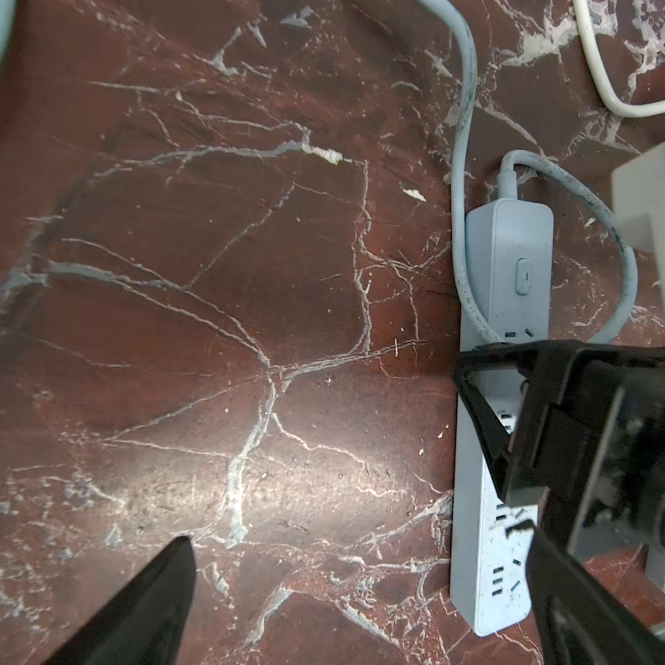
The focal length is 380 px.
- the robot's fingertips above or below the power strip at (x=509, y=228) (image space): below
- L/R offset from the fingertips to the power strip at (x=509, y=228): 80 mm to the right
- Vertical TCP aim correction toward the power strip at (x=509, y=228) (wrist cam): up
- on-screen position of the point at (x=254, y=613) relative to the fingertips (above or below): below
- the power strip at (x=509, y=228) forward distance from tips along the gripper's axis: 142 mm
